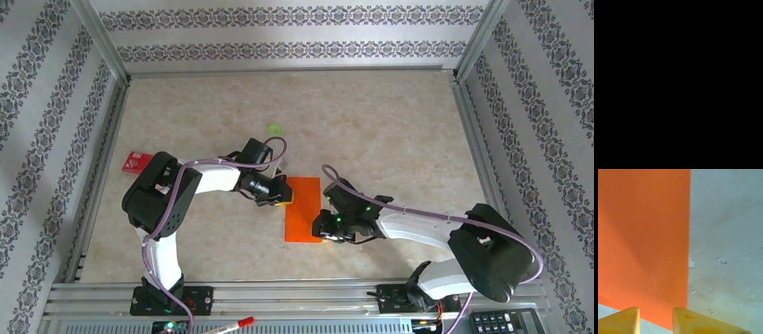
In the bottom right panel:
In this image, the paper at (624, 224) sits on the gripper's left.
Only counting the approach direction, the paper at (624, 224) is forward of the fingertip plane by 2.7 cm.
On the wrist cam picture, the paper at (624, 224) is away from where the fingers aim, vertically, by 4.1 cm up.
